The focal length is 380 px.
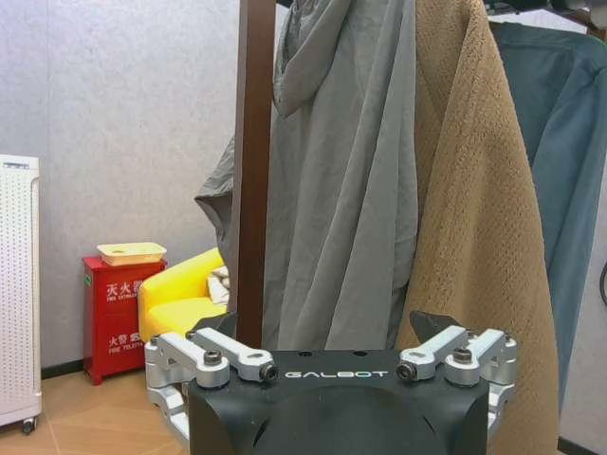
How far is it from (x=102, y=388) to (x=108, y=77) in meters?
1.466

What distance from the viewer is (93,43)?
177.6 centimetres

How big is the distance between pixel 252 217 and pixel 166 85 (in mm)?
1927

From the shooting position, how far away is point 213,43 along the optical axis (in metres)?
2.176

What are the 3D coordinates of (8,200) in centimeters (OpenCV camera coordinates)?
(-96.6, -10.4, 120.3)

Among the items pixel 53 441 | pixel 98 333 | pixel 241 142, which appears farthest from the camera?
pixel 98 333

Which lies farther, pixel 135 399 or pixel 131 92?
pixel 131 92

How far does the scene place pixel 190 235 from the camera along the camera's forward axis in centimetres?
218.3

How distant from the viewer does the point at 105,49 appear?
181.7 centimetres

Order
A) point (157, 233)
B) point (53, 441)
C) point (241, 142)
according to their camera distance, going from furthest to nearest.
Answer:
1. point (157, 233)
2. point (53, 441)
3. point (241, 142)

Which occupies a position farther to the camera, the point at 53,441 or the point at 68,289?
the point at 68,289

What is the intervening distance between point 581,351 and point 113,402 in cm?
188.4

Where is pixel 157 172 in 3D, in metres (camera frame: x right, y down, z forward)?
(-0.814, -0.328, 2.054)

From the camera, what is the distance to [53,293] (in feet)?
5.746

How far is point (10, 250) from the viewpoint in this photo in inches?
47.98

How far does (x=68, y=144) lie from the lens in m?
1.764

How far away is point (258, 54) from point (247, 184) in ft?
0.452

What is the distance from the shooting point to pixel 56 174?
174.2 centimetres

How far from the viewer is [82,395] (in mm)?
1524

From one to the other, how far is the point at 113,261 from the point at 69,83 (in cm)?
86.9

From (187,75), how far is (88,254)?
43.61 inches

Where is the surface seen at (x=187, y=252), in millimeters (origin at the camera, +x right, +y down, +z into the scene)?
(-682, 117, 2154)

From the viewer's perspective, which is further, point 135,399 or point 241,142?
point 135,399
